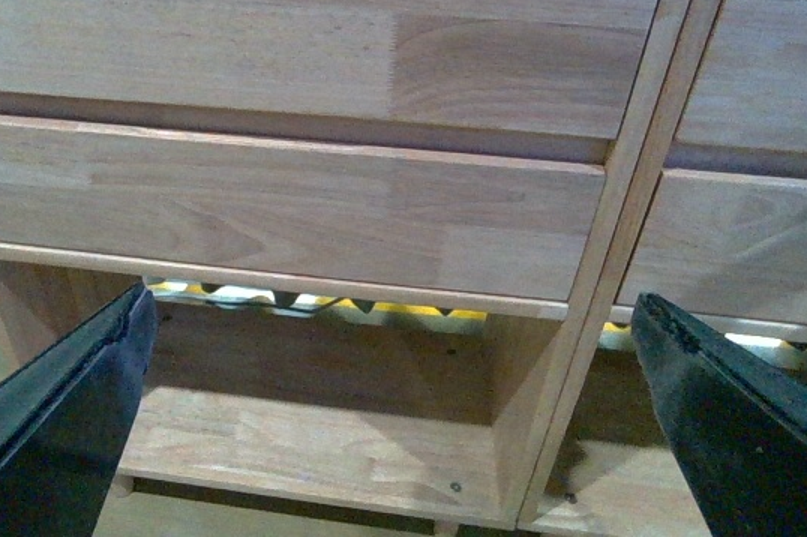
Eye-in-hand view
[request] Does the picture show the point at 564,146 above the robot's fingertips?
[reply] yes
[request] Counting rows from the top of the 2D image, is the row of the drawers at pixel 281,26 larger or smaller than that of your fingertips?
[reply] smaller
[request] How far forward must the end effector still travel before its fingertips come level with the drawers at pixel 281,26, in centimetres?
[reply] about 33cm
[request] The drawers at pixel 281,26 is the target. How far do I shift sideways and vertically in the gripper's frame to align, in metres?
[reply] left by 0.05m, then down by 0.04m
